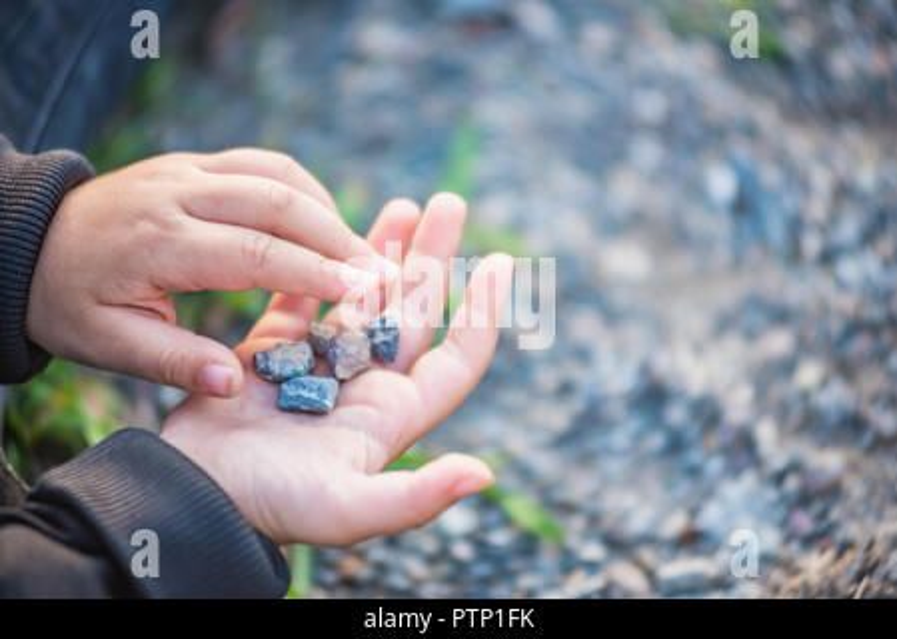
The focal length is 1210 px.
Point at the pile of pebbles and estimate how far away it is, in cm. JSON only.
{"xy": [338, 358], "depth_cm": 37.6}
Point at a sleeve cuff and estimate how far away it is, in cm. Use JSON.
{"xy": [164, 512], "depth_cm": 32.6}
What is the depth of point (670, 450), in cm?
48.5
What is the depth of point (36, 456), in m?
0.453
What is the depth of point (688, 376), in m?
0.506
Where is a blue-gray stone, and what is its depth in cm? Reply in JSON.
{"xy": [308, 394], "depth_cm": 35.9}
